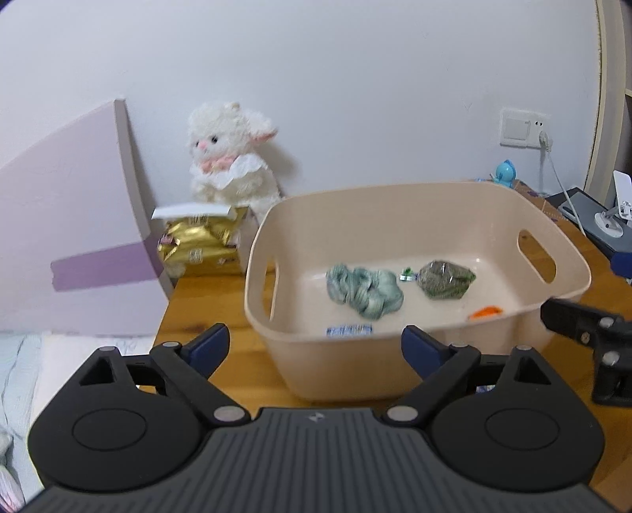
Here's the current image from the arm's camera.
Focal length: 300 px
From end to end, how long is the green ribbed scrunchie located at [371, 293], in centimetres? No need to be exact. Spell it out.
nine centimetres
